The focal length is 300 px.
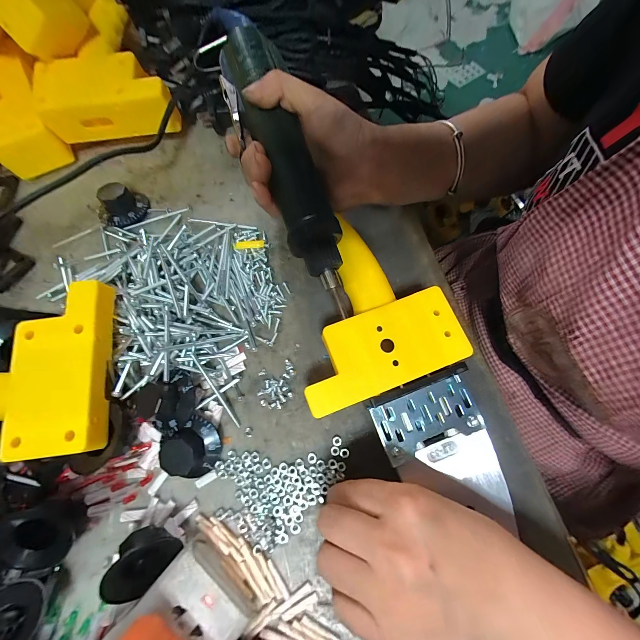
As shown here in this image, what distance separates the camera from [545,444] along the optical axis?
0.313m

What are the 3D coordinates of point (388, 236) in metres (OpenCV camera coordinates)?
(0.068, -0.083, 0.294)

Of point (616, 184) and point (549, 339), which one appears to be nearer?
point (616, 184)

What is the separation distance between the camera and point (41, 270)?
0.967 ft

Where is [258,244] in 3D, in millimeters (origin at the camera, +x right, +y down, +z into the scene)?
(-59, -73, 286)

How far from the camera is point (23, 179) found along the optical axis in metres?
0.321

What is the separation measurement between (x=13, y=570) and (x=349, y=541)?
24.2 cm

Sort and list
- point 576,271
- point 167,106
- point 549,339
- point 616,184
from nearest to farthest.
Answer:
point 616,184, point 576,271, point 549,339, point 167,106

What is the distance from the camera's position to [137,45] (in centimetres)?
35.3

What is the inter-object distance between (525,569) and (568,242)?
0.673ft

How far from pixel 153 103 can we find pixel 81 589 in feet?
1.338

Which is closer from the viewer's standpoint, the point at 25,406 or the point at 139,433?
the point at 25,406

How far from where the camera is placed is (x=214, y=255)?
0.939 ft

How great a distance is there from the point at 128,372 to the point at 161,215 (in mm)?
163

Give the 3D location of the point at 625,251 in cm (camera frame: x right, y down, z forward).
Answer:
(18.1, -4.0, 17.5)

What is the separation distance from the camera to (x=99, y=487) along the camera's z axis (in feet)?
0.756

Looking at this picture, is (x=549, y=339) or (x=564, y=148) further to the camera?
(x=564, y=148)

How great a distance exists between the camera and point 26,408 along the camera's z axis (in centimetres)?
20.7

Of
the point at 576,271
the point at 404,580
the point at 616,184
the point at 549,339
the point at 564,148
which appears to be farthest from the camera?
the point at 564,148

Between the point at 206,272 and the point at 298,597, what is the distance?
0.870 feet

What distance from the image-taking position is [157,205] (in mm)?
310

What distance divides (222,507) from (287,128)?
0.298m

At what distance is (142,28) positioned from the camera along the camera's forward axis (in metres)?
0.329
